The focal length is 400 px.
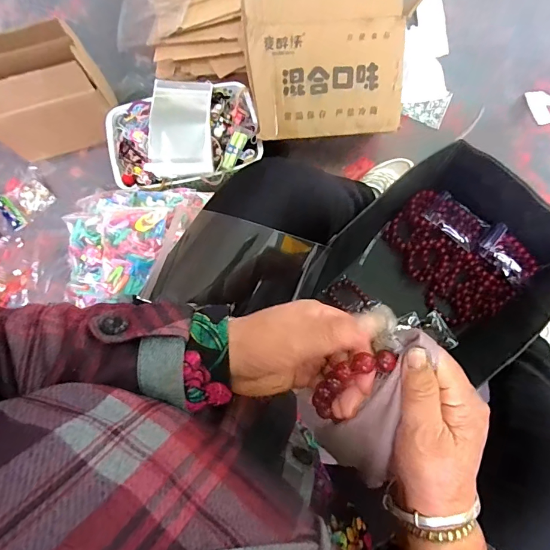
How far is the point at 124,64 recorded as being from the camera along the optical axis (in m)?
0.96

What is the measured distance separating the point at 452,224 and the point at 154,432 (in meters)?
0.76

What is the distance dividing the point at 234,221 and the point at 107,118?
20.82 inches

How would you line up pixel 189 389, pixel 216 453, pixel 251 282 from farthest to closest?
pixel 251 282
pixel 189 389
pixel 216 453

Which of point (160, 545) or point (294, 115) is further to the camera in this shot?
point (294, 115)

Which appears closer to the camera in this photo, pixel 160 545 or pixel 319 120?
pixel 160 545

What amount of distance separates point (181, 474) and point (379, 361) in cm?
14.2

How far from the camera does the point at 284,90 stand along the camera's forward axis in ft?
2.38

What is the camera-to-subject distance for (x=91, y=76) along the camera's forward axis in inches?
28.67

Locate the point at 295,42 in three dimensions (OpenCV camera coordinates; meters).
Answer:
(0.036, -0.410, 0.701)

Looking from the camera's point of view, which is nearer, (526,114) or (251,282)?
(251,282)

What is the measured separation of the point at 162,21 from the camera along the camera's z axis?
2.843ft

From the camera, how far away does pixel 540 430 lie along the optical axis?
0.48 m

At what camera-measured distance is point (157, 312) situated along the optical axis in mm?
274

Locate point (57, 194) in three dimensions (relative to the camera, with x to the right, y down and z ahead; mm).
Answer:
(-501, -186, 924)

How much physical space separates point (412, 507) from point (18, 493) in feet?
0.75

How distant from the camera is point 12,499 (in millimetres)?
171

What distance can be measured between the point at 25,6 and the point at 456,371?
4.099 feet

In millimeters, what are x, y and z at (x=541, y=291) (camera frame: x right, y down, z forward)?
(452, 27, 666)

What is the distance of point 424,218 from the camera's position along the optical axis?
0.80 m

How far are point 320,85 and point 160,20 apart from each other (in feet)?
1.37

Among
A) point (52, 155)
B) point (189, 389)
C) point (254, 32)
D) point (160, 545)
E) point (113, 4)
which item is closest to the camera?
point (160, 545)

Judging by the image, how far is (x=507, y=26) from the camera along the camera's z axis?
0.96 metres
